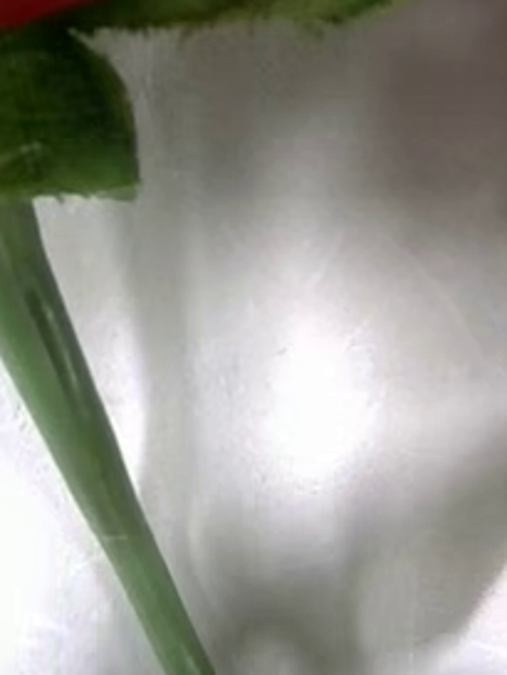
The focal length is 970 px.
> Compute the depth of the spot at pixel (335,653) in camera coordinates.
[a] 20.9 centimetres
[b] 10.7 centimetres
b
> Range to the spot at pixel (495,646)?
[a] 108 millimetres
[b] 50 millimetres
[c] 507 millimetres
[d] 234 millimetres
a
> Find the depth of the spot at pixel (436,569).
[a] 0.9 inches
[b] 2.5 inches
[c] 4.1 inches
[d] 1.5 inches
c
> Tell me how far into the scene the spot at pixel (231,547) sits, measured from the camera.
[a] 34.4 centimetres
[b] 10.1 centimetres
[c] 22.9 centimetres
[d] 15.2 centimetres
b
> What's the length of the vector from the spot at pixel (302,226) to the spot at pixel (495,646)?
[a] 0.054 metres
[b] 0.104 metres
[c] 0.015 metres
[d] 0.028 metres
a
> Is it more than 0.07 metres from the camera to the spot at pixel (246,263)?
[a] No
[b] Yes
b
